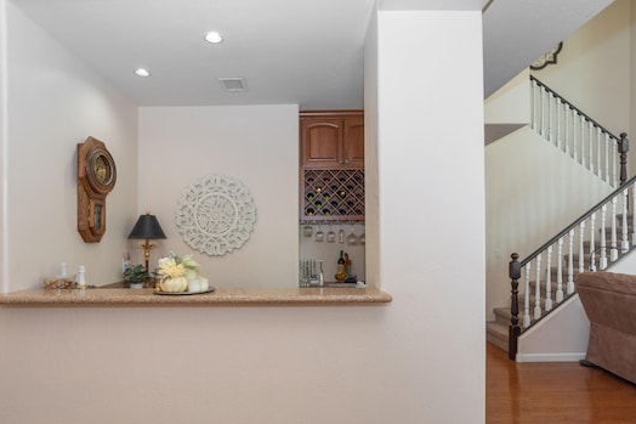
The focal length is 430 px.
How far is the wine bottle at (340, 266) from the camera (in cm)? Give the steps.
Endpoints: (343, 250), (338, 282)
Physical size ≈ 33.2 cm
Apparent size = √((343 − 338)² + (282 − 250)²) = 32 px
Distance from the camera = focal length × physical size ÷ apparent size = 430 × 33.2 ÷ 32 = 446.1 cm
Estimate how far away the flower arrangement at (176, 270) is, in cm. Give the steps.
Endpoints: (156, 273), (199, 273)
Physical size ≈ 21.2 cm
Apparent size = 199 − 156 = 43 px
Distance from the camera = focal length × physical size ÷ apparent size = 430 × 21.2 ÷ 43 = 212.0 cm
